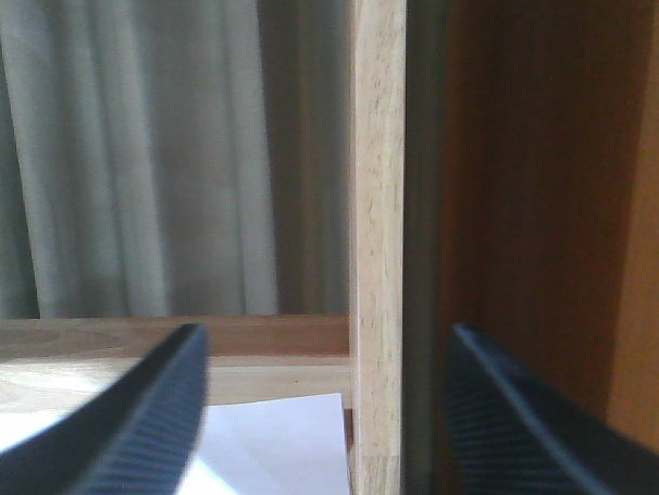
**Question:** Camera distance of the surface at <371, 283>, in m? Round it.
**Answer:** 0.18 m.

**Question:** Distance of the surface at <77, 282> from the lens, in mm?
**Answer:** 595 mm.

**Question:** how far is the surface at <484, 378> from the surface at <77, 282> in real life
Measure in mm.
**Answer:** 583 mm.

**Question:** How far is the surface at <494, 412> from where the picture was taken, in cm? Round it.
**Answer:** 9 cm.

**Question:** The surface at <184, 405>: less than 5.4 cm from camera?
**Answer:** No.

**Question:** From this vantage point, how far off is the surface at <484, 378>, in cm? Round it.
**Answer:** 10 cm.

